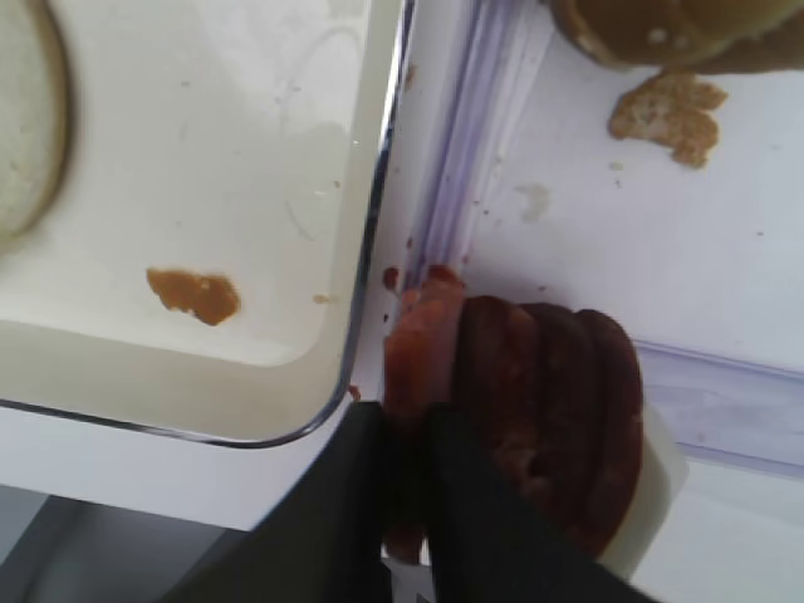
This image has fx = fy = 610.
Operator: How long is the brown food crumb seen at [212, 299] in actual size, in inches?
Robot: Approximately 0.9 inches
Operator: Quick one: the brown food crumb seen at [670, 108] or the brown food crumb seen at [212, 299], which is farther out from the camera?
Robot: The brown food crumb seen at [212, 299]
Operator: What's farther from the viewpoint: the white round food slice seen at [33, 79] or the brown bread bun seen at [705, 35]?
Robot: The white round food slice
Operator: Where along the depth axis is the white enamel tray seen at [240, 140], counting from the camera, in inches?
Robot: Approximately 6.1 inches
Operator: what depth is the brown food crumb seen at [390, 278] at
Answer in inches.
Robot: Approximately 6.7 inches
